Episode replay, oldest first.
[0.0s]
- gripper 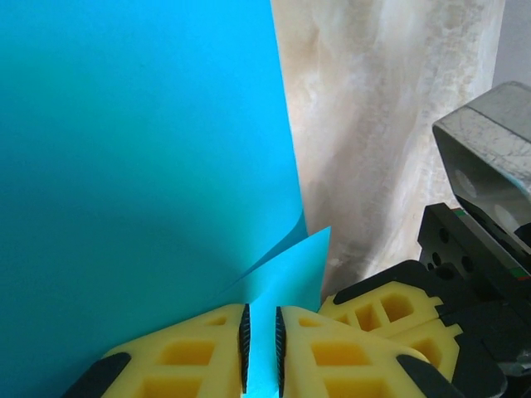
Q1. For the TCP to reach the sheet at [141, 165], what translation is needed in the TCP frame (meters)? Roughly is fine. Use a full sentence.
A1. The move that takes the tool tip to the sheet at [141, 165], in its own frame, is 0.02 metres left, 0.05 metres up and 0.01 metres back.

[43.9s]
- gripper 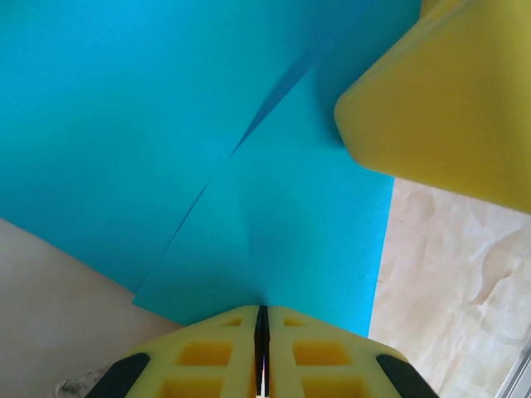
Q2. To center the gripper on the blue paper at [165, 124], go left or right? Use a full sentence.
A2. The side of the gripper that the blue paper at [165, 124] is on is the left.

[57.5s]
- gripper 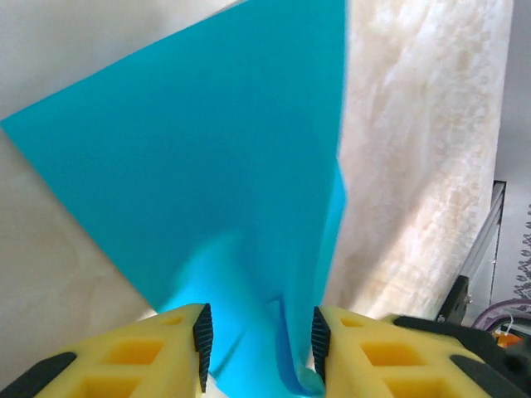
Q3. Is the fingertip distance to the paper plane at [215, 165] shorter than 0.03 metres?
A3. No

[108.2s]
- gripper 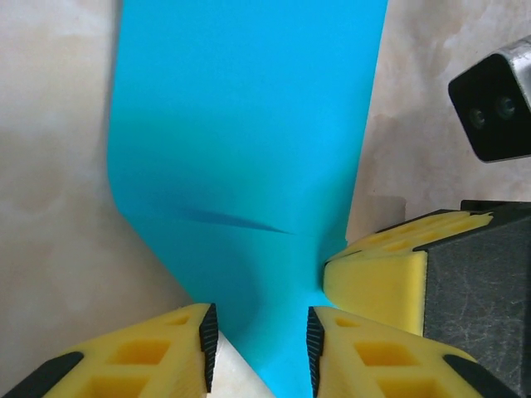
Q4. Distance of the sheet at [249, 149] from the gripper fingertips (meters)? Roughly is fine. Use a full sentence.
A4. The distance separating the sheet at [249, 149] from the fingertips is 0.06 metres.

